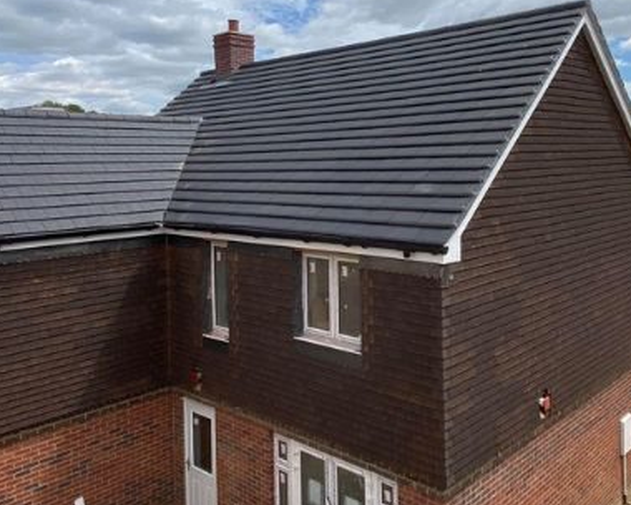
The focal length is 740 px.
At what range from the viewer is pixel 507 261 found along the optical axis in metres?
9.42

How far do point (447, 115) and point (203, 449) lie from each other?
6762mm

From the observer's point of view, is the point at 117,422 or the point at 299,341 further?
the point at 117,422

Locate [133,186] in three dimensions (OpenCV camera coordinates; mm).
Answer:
(-3025, -1071, 12878)

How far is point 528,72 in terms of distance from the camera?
9.99 meters

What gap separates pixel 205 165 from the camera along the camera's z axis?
1360 cm

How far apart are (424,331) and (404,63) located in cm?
575

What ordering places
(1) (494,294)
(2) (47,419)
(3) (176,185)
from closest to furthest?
(1) (494,294) < (2) (47,419) < (3) (176,185)

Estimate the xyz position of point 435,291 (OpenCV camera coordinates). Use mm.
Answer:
(1365, 442, 8266)

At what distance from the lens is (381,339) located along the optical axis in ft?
29.3

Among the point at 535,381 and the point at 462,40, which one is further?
the point at 462,40

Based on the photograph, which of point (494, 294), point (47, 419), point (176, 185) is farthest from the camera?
point (176, 185)

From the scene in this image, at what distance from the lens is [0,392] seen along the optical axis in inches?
421

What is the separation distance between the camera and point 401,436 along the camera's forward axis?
873 centimetres

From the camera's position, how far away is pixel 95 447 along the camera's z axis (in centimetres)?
1181

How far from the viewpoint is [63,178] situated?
12212 millimetres

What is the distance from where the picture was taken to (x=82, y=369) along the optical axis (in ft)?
38.0

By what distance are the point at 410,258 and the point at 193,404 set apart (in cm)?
569

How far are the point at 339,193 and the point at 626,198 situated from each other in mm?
6099

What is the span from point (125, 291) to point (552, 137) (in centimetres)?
701

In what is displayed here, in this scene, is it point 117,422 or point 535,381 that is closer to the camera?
point 535,381

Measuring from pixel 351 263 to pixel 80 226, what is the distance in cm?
441

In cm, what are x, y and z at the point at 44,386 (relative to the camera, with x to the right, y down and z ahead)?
(-400, 199, 1114)
